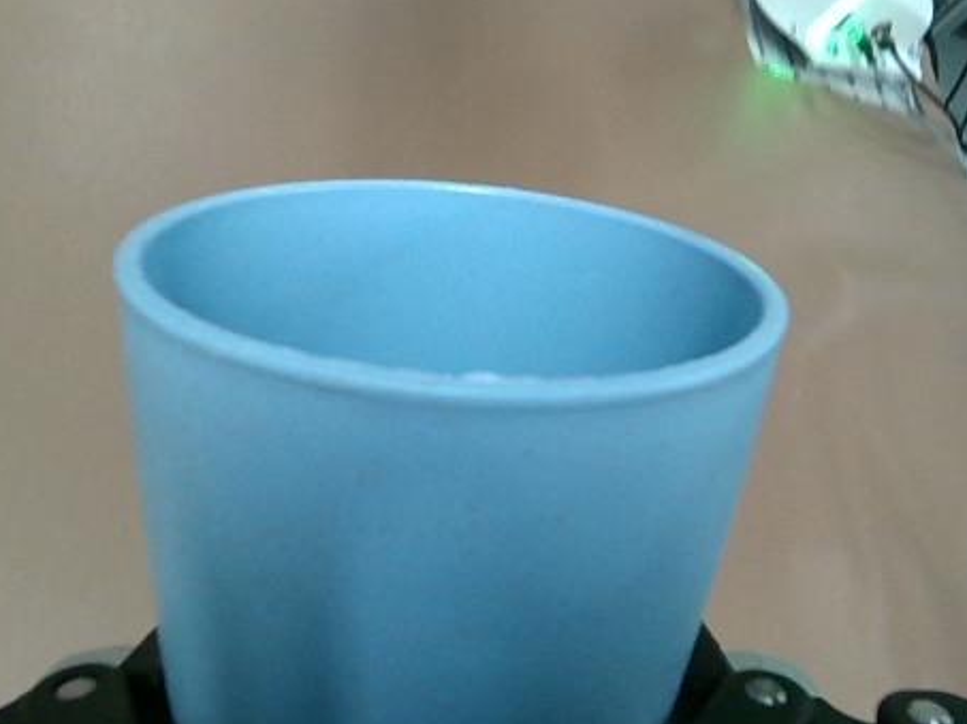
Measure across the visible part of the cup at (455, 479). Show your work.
Physical span ≈ 6.6 cm
Opposite edges: (139, 479), (743, 479)
Span in pixels = 743 - 139 = 604 px
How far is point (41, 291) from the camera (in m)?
0.478
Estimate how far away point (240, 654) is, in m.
0.087
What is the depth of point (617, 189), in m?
0.693
